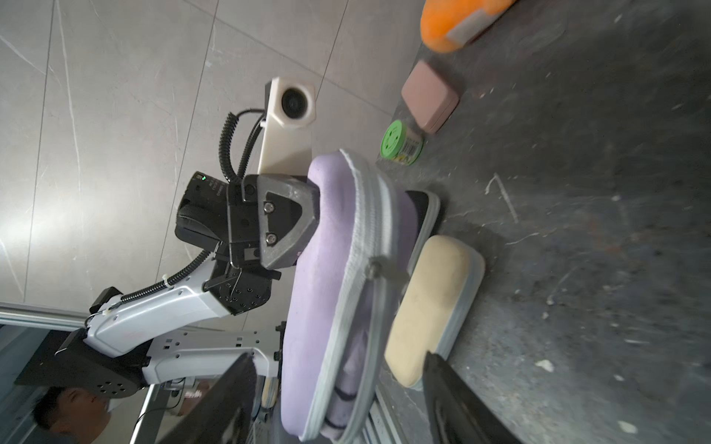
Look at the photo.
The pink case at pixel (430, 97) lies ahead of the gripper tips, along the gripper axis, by 16 inches.
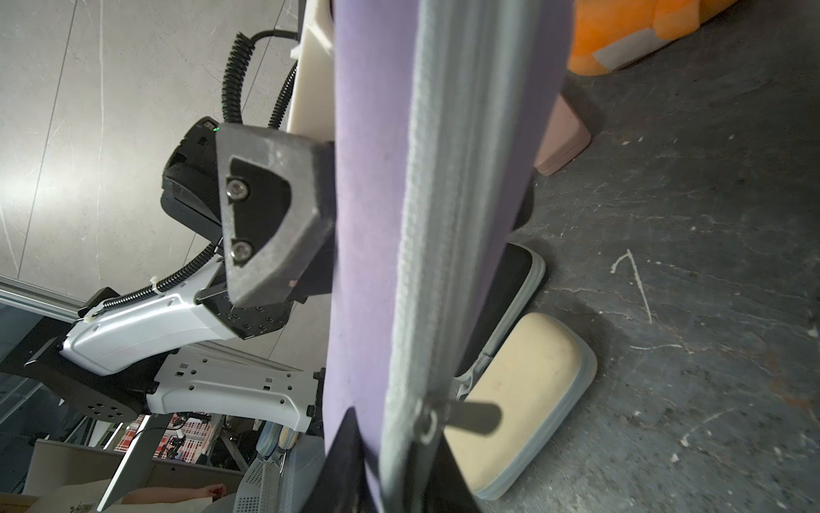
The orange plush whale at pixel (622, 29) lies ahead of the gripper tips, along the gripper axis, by 12 inches.
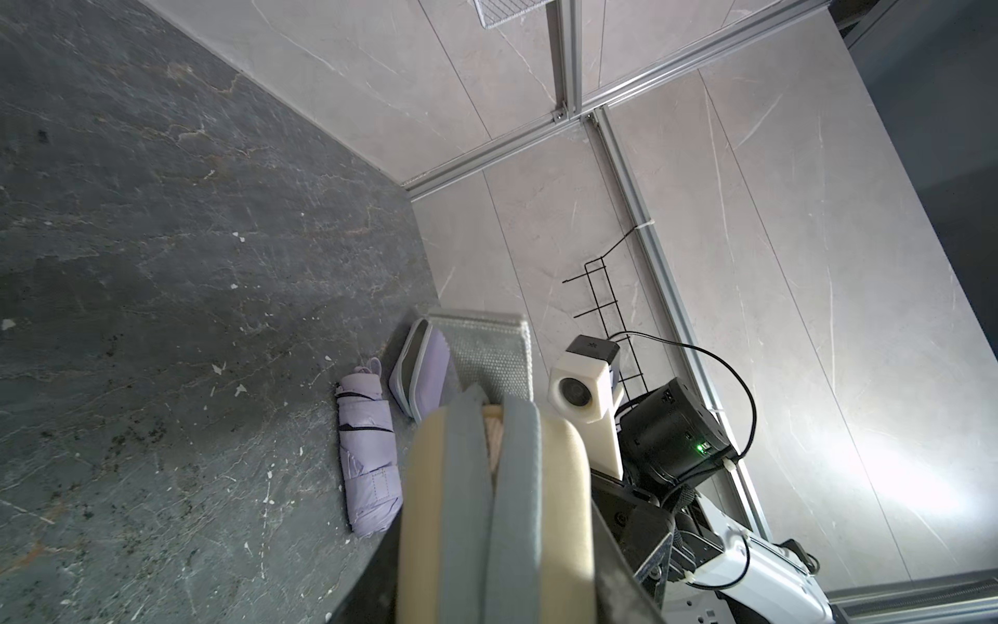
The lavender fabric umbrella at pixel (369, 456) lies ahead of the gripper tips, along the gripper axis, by 8 inches.
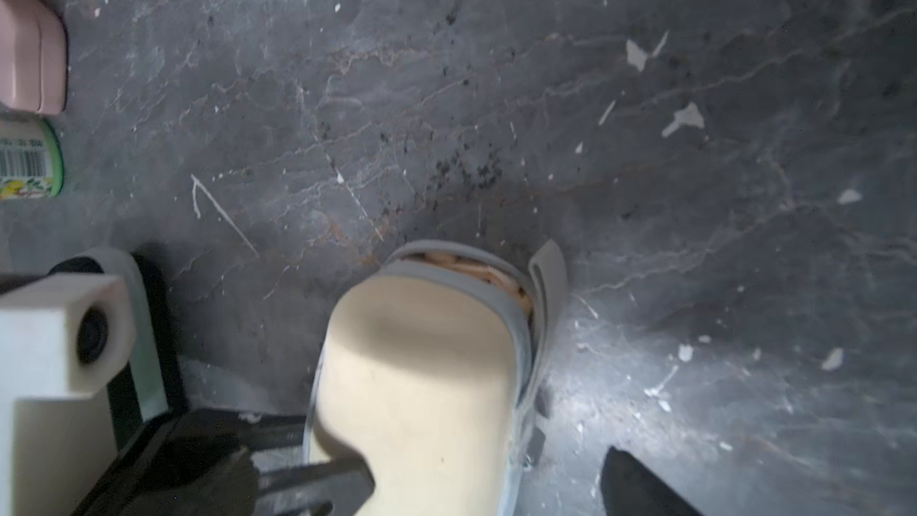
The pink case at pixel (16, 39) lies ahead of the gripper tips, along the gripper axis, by 8 inches.
